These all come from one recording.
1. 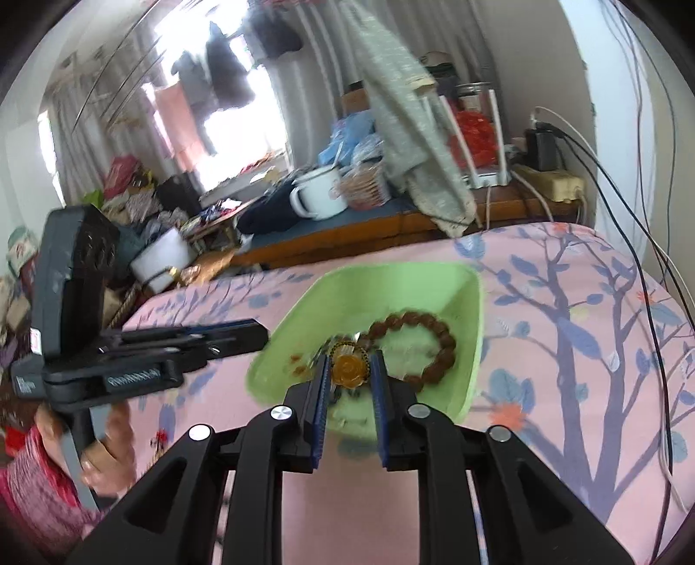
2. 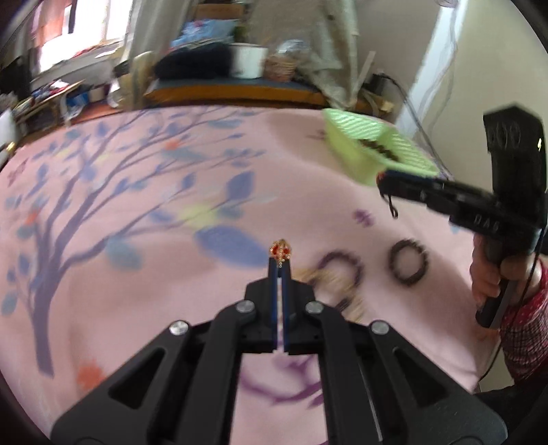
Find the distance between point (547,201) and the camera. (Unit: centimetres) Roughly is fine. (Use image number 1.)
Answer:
The camera is 30 centimeters from point (547,201).
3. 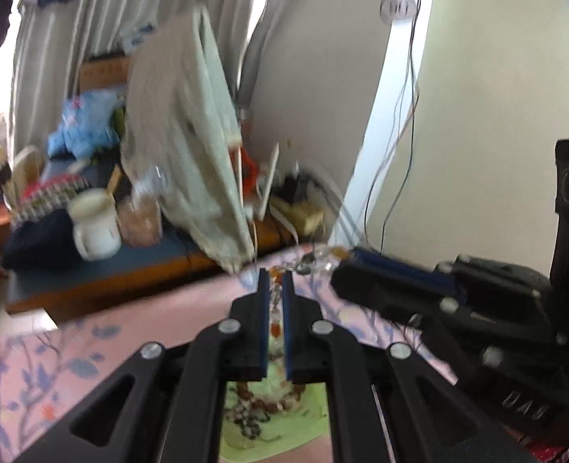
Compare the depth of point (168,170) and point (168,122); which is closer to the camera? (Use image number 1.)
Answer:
I'd say point (168,122).
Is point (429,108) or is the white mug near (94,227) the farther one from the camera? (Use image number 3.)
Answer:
Point (429,108), it's more distant.
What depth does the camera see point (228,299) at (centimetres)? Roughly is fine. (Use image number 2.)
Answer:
That's 14 centimeters.
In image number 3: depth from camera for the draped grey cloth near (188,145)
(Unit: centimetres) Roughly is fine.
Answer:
Estimated at 34 centimeters.
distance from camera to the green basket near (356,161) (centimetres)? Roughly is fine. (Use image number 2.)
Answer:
Estimated at 25 centimeters.
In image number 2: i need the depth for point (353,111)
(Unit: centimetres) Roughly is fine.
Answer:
The camera is 52 centimeters from point (353,111).
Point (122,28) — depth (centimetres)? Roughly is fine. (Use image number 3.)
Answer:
Roughly 83 centimeters from the viewpoint.
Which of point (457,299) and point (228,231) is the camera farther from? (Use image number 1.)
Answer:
Point (228,231).
